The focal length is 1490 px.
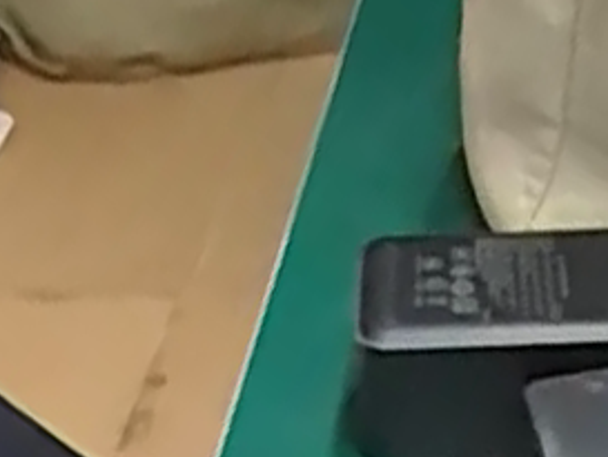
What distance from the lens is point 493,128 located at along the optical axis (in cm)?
51.9

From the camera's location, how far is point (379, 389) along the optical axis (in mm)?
438

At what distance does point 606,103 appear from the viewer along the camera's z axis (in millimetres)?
457

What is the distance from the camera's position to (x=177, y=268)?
1839mm

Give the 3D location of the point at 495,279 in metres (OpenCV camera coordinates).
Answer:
(0.056, 0.015, 0.430)

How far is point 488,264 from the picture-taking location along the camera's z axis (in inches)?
17.24

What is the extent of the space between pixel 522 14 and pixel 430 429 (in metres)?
0.142

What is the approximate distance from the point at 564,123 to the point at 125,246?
1.454 metres

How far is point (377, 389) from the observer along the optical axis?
439 mm

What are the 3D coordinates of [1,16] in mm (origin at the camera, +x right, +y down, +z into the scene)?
(-439, -308, 2249)

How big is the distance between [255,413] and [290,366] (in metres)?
0.020

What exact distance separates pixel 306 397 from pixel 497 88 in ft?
0.429

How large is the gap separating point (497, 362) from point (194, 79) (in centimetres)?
173.4

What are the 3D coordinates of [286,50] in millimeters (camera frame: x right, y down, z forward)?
(-24, -247, 2091)

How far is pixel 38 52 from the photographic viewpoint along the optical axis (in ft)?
7.291

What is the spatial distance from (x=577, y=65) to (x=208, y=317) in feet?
4.358

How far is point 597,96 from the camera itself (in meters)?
0.460

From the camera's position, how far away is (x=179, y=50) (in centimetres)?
219.4
